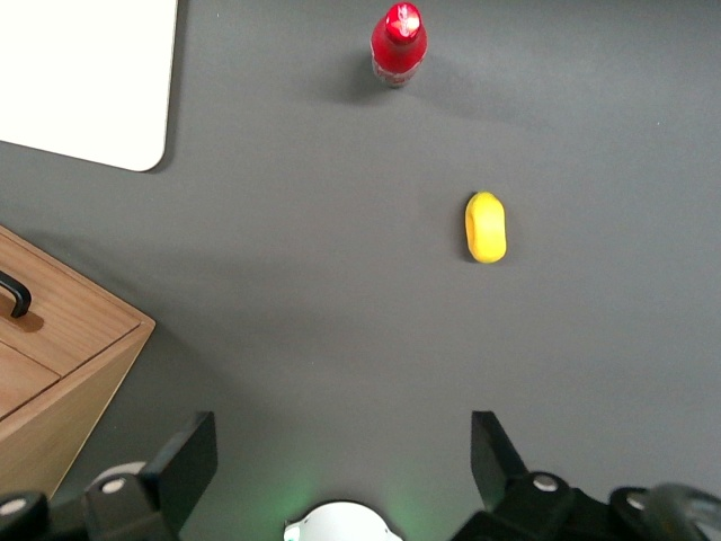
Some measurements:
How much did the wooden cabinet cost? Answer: Can't tell from the photo.
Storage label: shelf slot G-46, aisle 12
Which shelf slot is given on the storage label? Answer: Slot G-46
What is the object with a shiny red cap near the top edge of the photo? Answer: It is a small red-capped bottle.
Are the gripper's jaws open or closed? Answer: The gripper is open, with its two black jaws far apart.
Are the camera and the cabinet at <56, 383> more than 90cm apart? (Y/N) Answer: N
